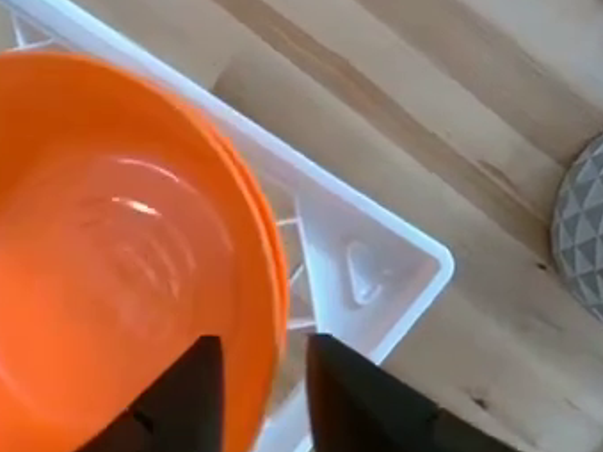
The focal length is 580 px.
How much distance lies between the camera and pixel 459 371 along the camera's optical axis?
36.5 cm

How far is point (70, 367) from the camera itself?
6.43 inches

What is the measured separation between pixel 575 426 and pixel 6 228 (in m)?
0.352

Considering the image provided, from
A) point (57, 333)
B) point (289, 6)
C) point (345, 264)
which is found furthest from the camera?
point (289, 6)

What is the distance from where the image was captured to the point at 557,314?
0.360 meters

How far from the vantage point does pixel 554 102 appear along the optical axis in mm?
336

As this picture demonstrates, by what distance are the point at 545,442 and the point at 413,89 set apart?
230mm

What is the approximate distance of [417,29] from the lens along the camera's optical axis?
32.7cm

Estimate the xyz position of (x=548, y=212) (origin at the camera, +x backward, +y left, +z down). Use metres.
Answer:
(-0.347, -0.135, -0.007)

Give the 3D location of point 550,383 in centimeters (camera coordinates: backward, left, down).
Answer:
(-36.8, -14.7, 9.5)

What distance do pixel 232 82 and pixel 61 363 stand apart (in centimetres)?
20.6

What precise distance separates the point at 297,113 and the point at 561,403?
0.236 metres

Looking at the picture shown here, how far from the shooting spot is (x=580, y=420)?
37.4 cm

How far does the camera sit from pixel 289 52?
1.069 feet

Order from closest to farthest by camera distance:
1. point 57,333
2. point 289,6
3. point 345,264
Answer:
point 57,333 → point 345,264 → point 289,6

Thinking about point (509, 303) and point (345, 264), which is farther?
point (509, 303)

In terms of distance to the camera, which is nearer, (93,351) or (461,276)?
(93,351)

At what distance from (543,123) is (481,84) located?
40mm

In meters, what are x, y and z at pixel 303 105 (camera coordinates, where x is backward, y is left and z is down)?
(-0.332, 0.000, -0.066)

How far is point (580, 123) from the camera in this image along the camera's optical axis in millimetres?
338

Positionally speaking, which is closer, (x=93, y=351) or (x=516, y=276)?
(x=93, y=351)

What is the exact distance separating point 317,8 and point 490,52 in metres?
0.094

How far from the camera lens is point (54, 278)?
6.50 inches
